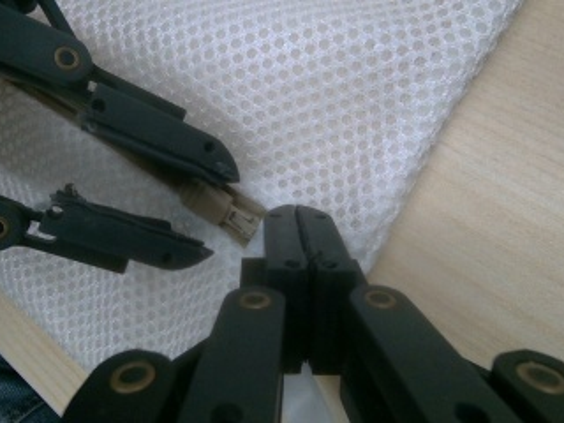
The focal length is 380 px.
the spot at pixel (504, 383)/the spot at pixel (124, 284) farther from lens ... The spot at pixel (124, 284)
the spot at pixel (504, 383) to the spot at pixel (124, 284) dist ... 11 cm
the spot at pixel (13, 140) camera depth ... 13 cm
the spot at pixel (455, 115) or the spot at pixel (296, 305) in front ... The spot at pixel (296, 305)
